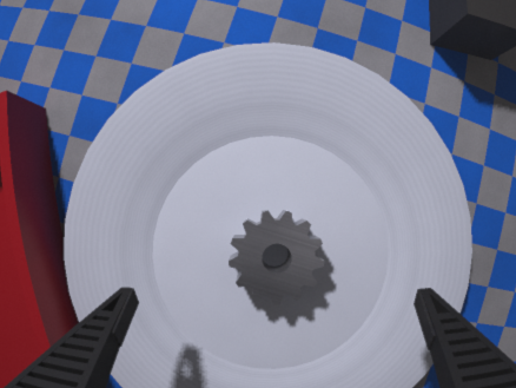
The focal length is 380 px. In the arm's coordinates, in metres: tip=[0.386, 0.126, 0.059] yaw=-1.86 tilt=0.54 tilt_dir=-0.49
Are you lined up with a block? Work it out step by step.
Block: pixel (478, 5)
Going straight down, the gripper lands at: (269, 283)
Error right in the image ≈ 0.100 m
Error up in the image ≈ 0.130 m
Image right, in the arm's axes = (cos(yaw), sin(yaw)) = (cos(-1.86), sin(-1.86)) = (-0.285, -0.958)
Image up, in the arm's axes = (-sin(yaw), cos(yaw)) = (0.958, -0.285)
Move = error right · image right + error up · image up = 0.100 · (-0.285, -0.958) + 0.130 · (0.958, -0.285) = (0.096, -0.133) m
Goal = tip + move = (0.386, 0.126) + (0.096, -0.133) = (0.482, -0.007) m
Length of the move = √(0.096² + (-0.133)²) = 0.164 m
Lined up (within 0.02 m)? 0.164 ≥ 0.02, so no
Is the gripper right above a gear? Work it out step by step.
Gear: pixel (283, 273)
Going straight down, the gripper lands at: (269, 283)
Error right in the image ≈ 0.006 m
Error up in the image ≈ 0.004 m
Image right, in the arm's axes = (cos(yaw), sin(yaw)) = (cos(-1.86), sin(-1.86)) = (-0.285, -0.958)
Image up, in the arm's axes = (-sin(yaw), cos(yaw)) = (0.958, -0.285)
Move = error right · image right + error up · image up = 0.006 · (-0.285, -0.958) + 0.004 · (0.958, -0.285) = (0.002, -0.007) m
Goal = tip + move = (0.386, 0.126) + (0.002, -0.007) = (0.388, 0.119) m
Length of the move = √(0.002² + (-0.007)²) = 0.007 m
Lined up (within 0.02 m)? 0.007 < 0.02, so yes
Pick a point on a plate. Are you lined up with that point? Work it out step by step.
Plate: pixel (233, 169)
Going straight down, the gripper lands at: (269, 283)
Error right in the image ≈ -0.015 m
Error up in the image ≈ 0.051 m
Image right, in the arm's axes = (cos(yaw), sin(yaw)) = (cos(-1.86), sin(-1.86)) = (-0.285, -0.958)
Image up, in the arm's axes = (-sin(yaw), cos(yaw)) = (0.958, -0.285)
Move = error right · image right + error up · image up = -0.015 · (-0.285, -0.958) + 0.051 · (0.958, -0.285) = (0.053, 0.000) m
Goal = tip + move = (0.386, 0.126) + (0.053, 0.000) = (0.439, 0.126) m
Length of the move = √(0.053² + 0.000²) = 0.053 m
Lined up (within 0.02 m)? 0.053 ≥ 0.02, so no
